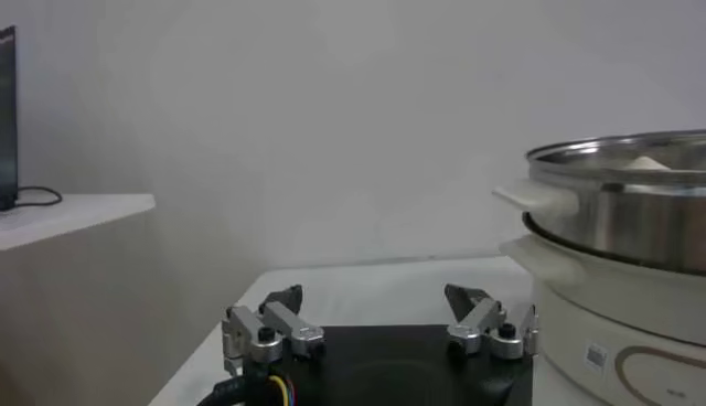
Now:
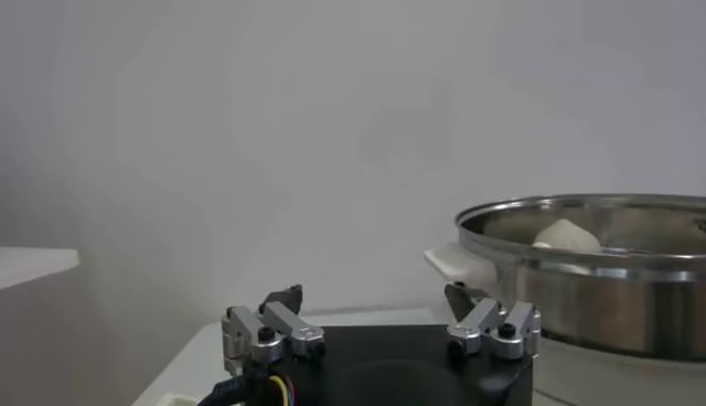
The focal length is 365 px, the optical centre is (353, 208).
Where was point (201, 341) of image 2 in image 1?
[260, 285]
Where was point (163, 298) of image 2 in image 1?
[226, 248]
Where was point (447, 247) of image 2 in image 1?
[518, 182]
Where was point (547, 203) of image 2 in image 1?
[628, 143]
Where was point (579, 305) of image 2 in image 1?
[675, 229]
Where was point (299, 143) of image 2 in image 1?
[353, 93]
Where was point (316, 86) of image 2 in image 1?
[369, 31]
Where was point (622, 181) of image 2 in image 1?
out of view
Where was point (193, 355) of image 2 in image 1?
[257, 298]
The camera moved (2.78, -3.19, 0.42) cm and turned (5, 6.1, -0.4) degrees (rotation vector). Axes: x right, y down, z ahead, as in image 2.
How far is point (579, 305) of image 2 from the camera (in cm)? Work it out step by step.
In image 1: (675, 229)
Lens distortion: small
With the camera's turn undone = (675, 229) rotated by (-5, -6.1, 0.4) degrees = (614, 260)
Parallax in y = 260 − 305 = -45 px
Pixels from centre = 260 − 208 = 52 px
Depth = (focal length × move down − pixels from centre × move ahead) / parallax = (365 × (-3.19) − 52 × 0.42) / (-45) = (-1164.35 − 21.84) / (-45) = -1186.19 / (-45) = 26.4 cm
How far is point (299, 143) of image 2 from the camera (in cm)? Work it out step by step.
In image 1: (353, 93)
Lens distortion: small
With the camera's turn undone = (353, 93) rotated by (-5, -6.1, 0.4) degrees = (315, 127)
Parallax in x = 315 − 299 = 16 px
Pixels from centre = 315 − 353 = -38 px
Depth = (focal length × move right − pixels from centre × move ahead) / parallax = (365 × 2.78 − (-38) × 0.42) / 16 = (1014.7 − (-15.96)) / 16 = 1030.66 / 16 = 64.4 cm
